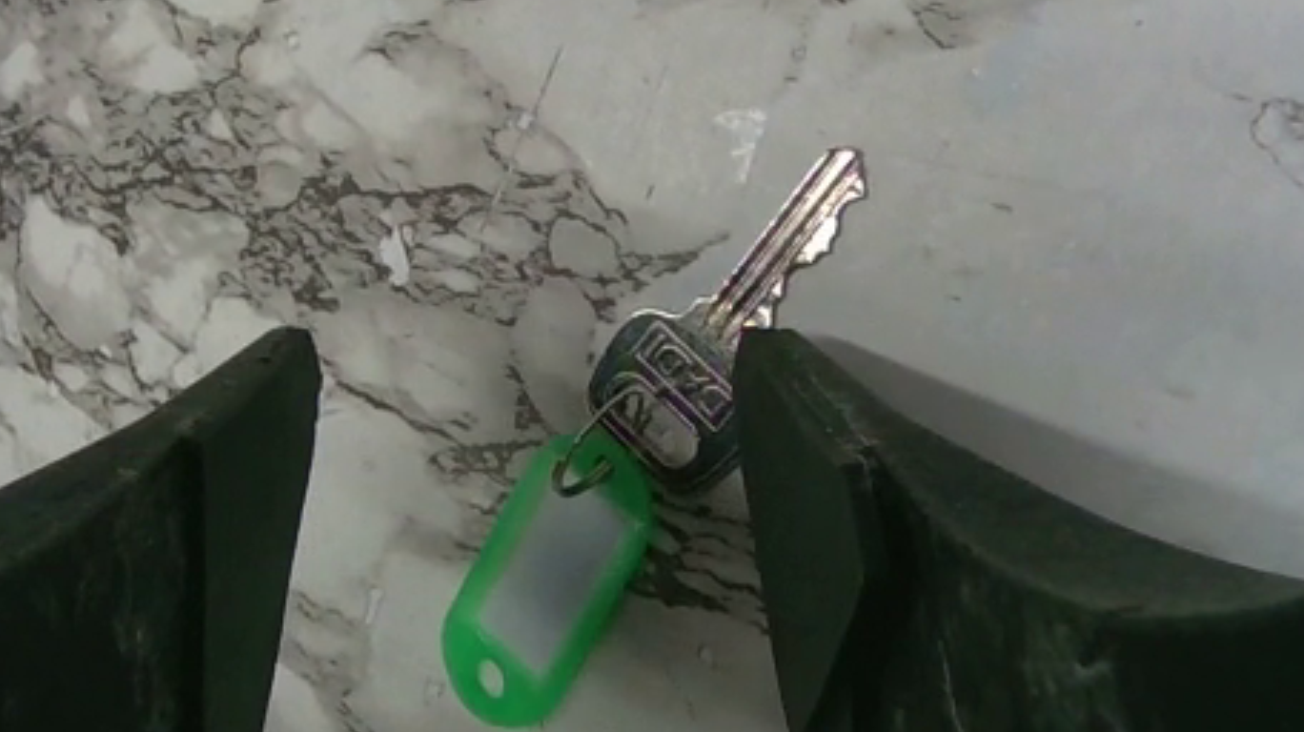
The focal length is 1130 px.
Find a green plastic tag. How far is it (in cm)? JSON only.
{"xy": [530, 613], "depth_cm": 16.3}
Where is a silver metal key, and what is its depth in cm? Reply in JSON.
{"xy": [659, 384], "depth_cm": 16.2}
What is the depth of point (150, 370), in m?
0.214
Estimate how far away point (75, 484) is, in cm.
9.2
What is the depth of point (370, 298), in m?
0.189
